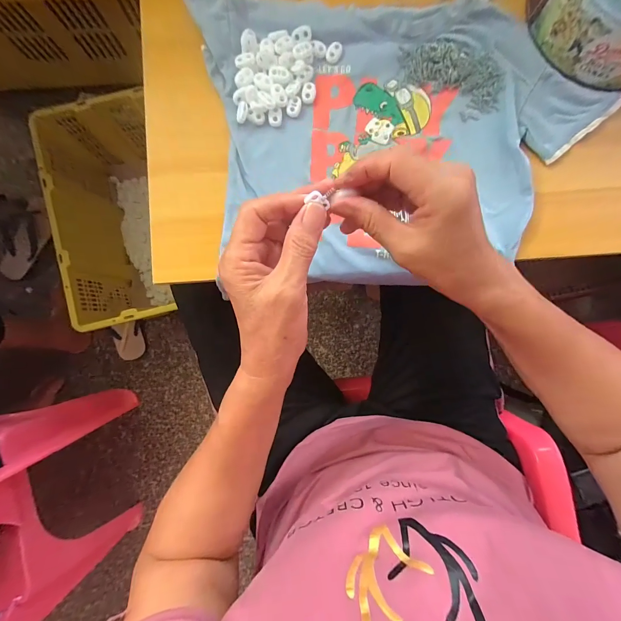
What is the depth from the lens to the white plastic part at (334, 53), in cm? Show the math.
Opposite edges: (334, 42), (334, 64)
Real size parallel to the image plane ≈ 2.5 cm
Size in the image = 64 − 42 = 22 px
Focal length ≈ 300 px
Depth = focal length × real size / size in the image = 300 × 2.5 / 22 = 34.1 cm
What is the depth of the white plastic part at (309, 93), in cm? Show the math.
Opposite edges: (309, 81), (308, 104)
Real size parallel to the image plane ≈ 2.5 cm
Size in the image = √((309 − 308)² + (104 − 81)²) = 23 px
Depth = focal length × real size / size in the image = 300 × 2.5 / 23 = 32.6 cm
